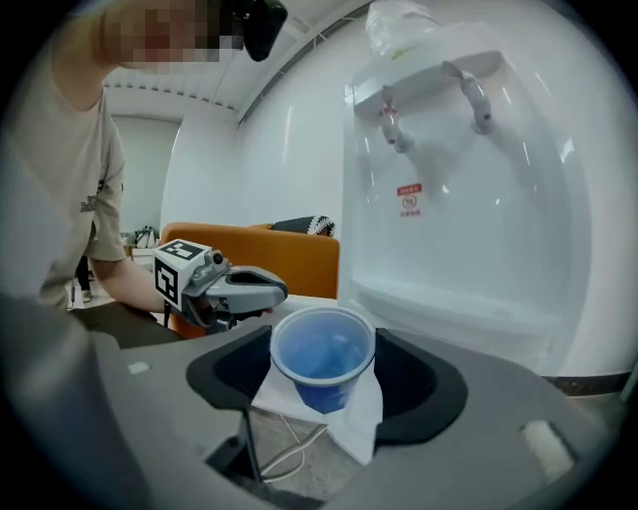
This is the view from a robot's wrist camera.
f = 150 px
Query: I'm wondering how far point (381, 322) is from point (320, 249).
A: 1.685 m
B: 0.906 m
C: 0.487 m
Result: C
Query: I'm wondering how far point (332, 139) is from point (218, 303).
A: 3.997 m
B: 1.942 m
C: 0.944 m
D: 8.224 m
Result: C
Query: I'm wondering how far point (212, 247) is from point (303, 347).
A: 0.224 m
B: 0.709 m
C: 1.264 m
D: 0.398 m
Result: D
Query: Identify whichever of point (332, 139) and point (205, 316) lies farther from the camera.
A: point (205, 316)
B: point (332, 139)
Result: B
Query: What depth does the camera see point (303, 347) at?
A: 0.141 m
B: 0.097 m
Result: B
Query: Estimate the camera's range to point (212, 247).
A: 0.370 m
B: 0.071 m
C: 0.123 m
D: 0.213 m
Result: A
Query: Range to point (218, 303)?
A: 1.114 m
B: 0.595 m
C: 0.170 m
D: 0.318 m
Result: C
